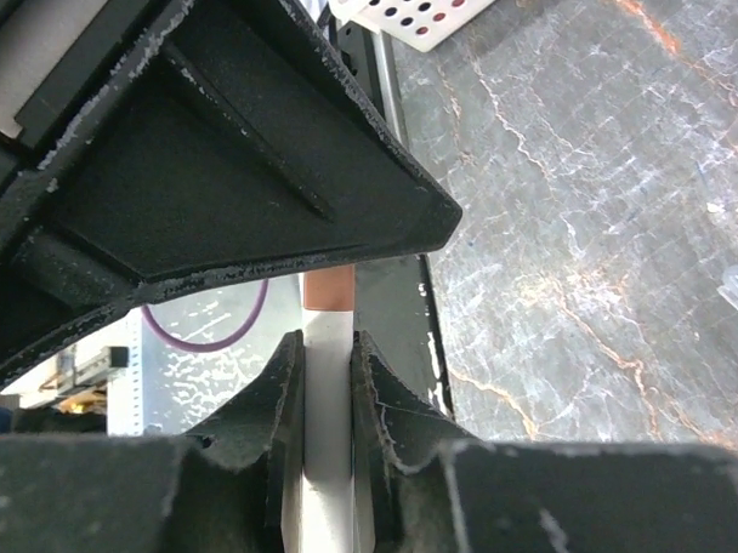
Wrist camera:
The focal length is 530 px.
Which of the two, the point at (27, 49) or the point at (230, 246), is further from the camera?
The point at (230, 246).
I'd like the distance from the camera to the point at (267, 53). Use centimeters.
10.0 centimetres.
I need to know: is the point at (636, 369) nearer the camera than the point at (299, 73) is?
No.
